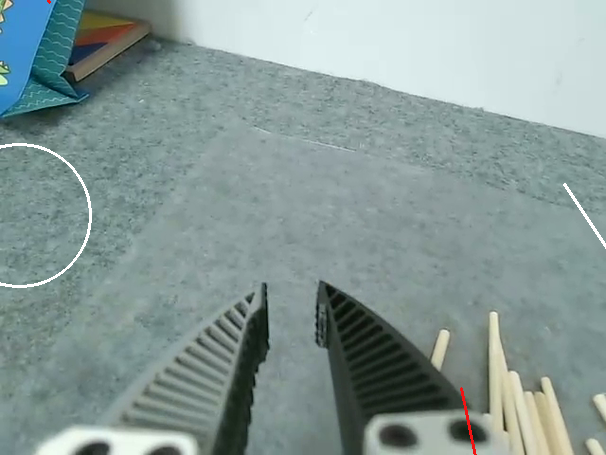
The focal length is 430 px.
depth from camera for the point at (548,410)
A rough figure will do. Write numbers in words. twenty-one centimetres
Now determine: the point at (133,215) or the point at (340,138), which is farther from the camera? the point at (340,138)
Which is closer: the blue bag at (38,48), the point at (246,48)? the blue bag at (38,48)
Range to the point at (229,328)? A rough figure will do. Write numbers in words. eleven centimetres
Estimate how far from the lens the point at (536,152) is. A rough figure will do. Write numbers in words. thirty-six centimetres
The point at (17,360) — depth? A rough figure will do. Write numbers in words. twenty-one centimetres
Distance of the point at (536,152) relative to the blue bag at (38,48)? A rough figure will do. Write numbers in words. thirty-nine centimetres
